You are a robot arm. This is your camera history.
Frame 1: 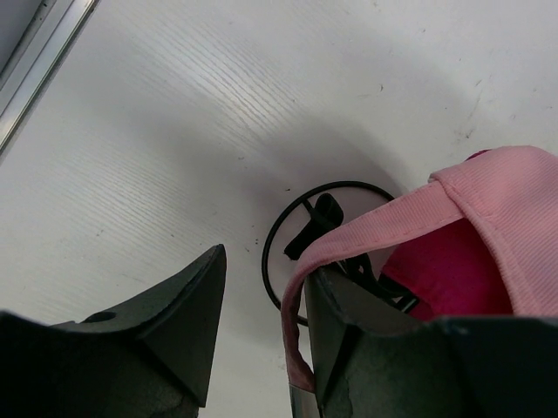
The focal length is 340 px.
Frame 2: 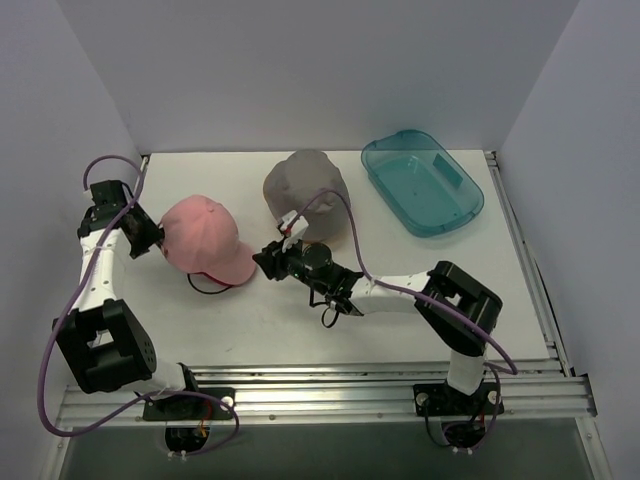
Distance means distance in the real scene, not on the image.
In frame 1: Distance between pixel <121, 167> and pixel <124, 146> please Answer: 16 mm
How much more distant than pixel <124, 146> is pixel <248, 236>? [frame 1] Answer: 40 mm
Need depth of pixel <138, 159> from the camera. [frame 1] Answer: 253 mm
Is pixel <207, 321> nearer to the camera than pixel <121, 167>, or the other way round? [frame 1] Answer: Pixel <207, 321>
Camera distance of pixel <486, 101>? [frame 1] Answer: 297 mm
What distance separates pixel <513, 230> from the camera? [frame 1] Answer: 122 mm
